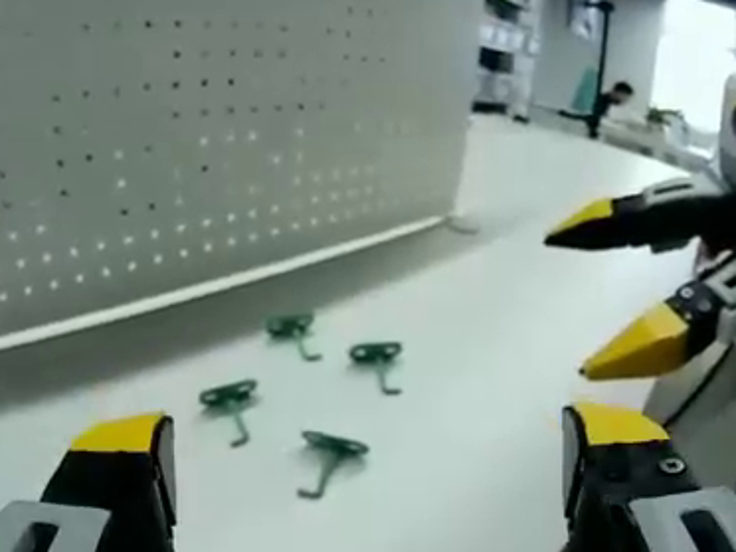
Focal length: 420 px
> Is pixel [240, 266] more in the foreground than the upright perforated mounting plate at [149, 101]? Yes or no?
No
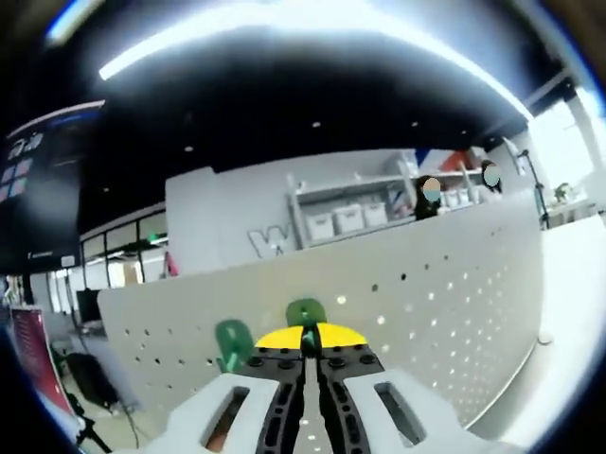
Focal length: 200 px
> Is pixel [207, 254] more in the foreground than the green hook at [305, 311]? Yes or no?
No
